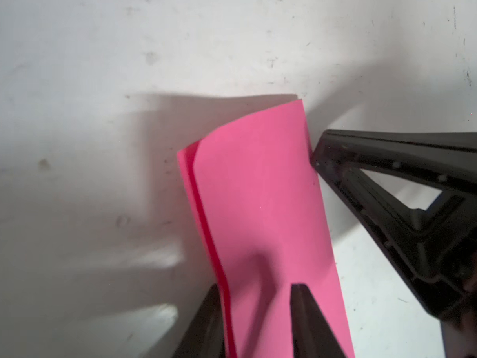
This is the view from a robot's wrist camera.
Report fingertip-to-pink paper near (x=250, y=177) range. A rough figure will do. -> 40 mm.
